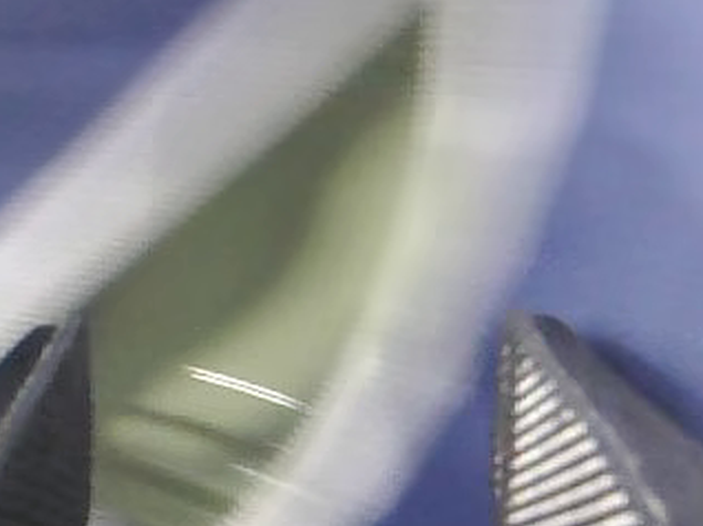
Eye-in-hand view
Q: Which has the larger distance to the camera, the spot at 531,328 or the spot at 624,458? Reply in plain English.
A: I think the spot at 531,328.
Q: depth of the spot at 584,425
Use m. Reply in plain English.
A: It's 0.10 meters away.
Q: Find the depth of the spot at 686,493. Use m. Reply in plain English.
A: Roughly 0.09 meters from the viewpoint.
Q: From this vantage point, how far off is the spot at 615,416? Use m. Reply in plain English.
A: I'd estimate 0.10 meters.
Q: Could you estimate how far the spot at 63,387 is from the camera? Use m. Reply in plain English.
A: 0.11 meters or so.
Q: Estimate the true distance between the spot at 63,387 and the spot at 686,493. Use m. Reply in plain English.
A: The distance is about 0.06 meters.
